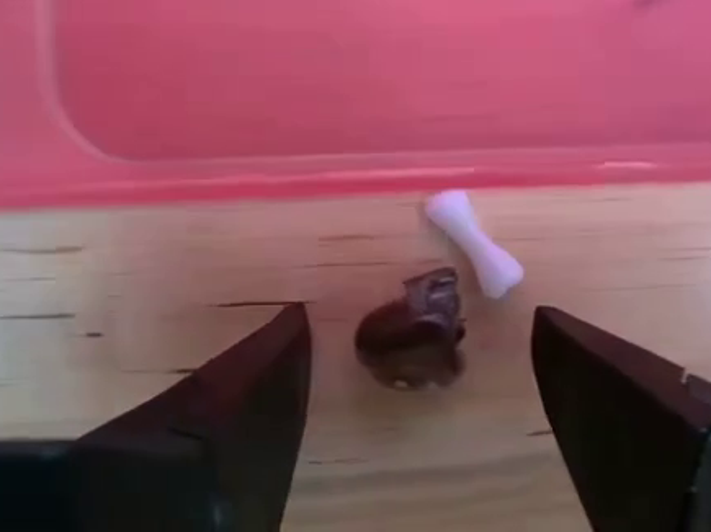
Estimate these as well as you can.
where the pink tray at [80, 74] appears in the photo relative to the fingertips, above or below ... above
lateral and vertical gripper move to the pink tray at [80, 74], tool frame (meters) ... left 0.068, then up 0.050
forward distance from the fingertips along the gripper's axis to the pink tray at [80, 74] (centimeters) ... 1.0
